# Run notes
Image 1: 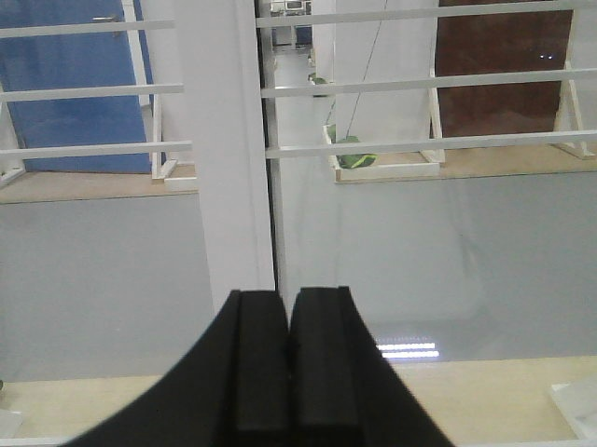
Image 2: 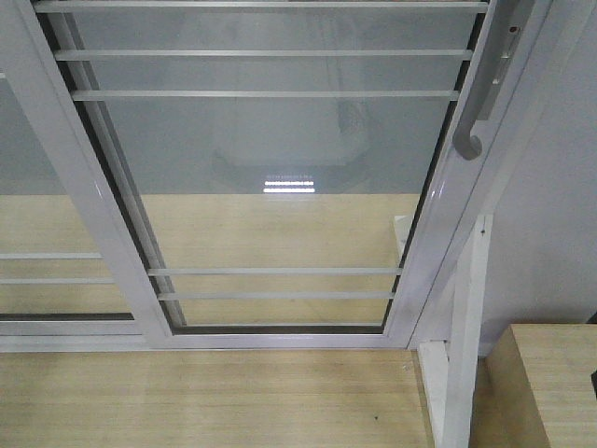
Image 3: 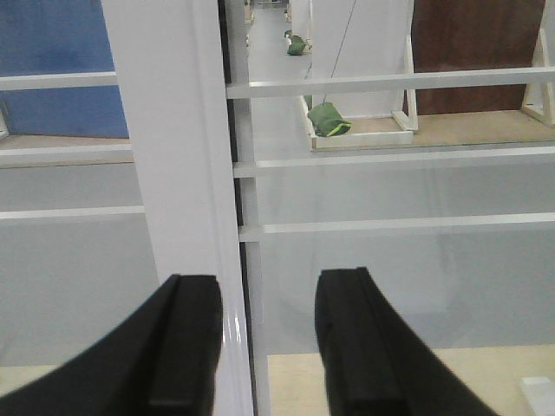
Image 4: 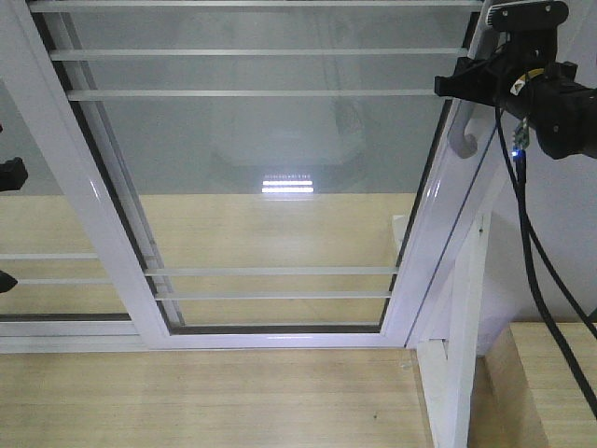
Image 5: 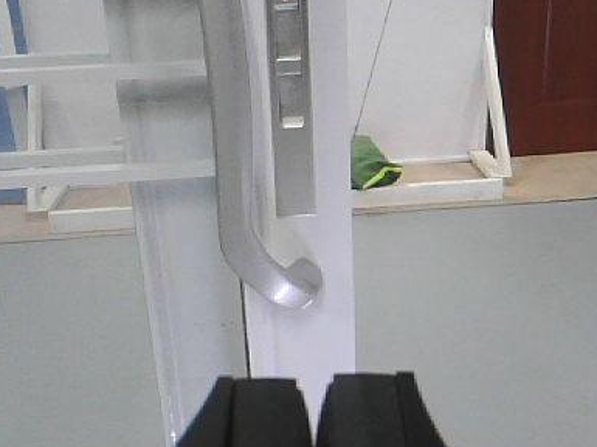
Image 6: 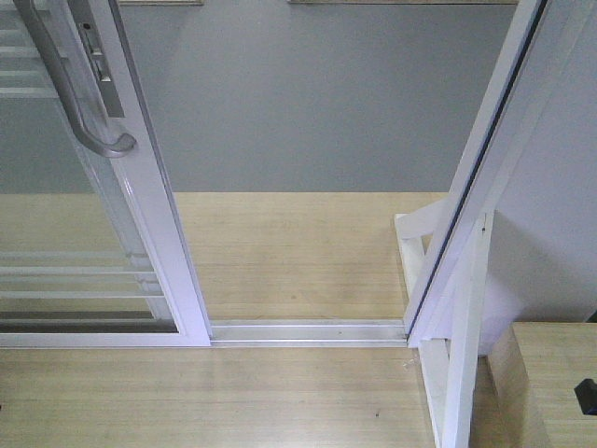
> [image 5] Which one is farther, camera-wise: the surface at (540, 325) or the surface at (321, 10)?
The surface at (540, 325).
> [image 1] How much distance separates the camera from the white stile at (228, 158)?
About 51.1 centimeters.
